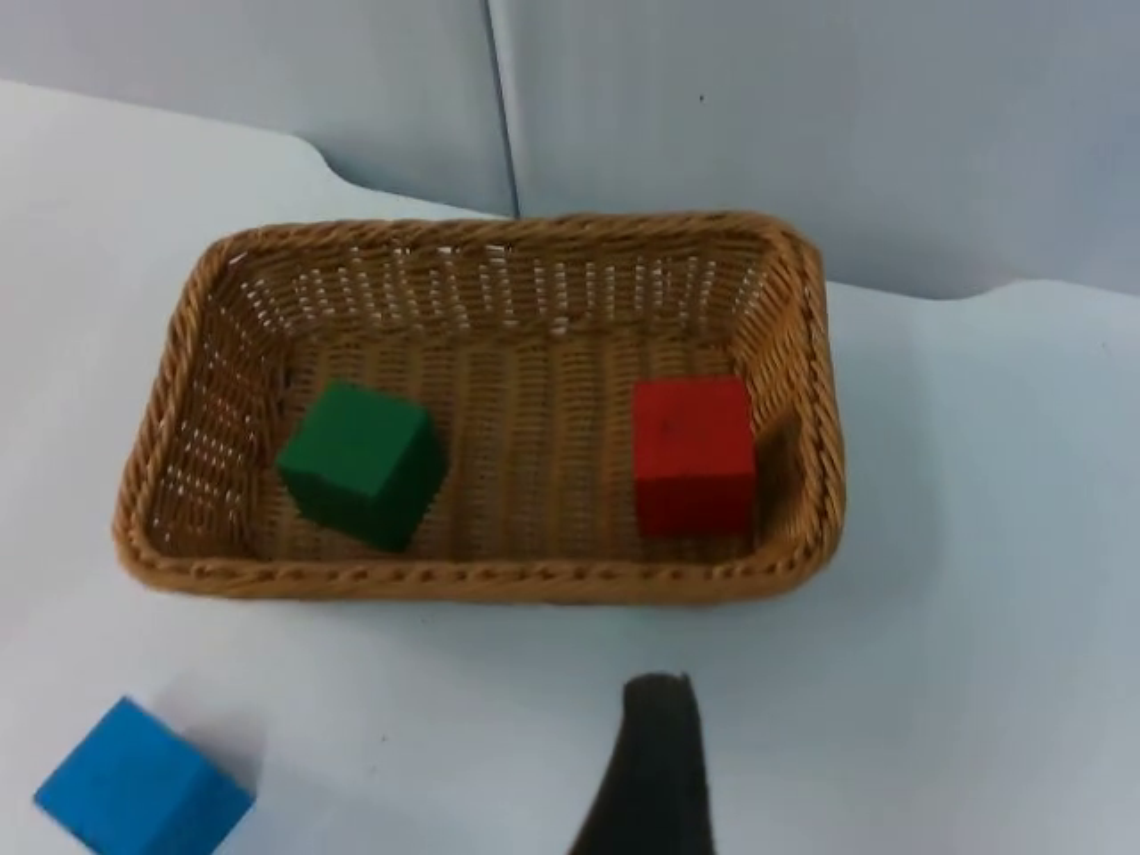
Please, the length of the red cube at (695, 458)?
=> The longest measurement of the red cube at (695, 458) is around 2.7 in.
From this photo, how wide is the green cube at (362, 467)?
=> The green cube at (362, 467) has a width of 2.7 in.
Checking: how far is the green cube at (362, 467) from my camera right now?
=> From the viewpoint of this photo, the green cube at (362, 467) is 17.8 in away.
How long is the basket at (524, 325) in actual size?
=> End to end, the basket at (524, 325) spans about 11.5 in.
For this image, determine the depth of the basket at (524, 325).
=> The distance from the camera to the basket at (524, 325) is 21.4 in.
